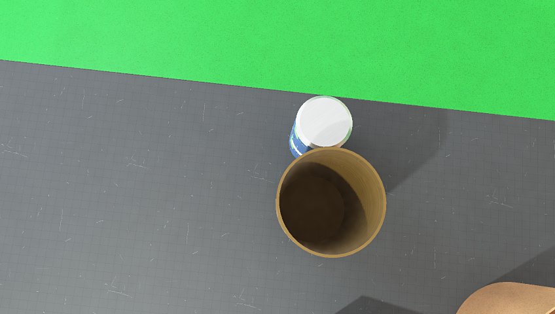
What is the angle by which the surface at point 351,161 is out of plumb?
around 2 deg
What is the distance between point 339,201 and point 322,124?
around 5.8 in
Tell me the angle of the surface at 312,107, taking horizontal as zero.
around 0 deg
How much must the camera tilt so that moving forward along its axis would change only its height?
around 10 deg
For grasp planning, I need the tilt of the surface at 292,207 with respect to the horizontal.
around 0 deg
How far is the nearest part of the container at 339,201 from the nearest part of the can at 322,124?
around 0.3 in
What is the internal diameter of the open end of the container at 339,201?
around 4.2 in
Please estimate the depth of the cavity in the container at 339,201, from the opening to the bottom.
around 6.6 in
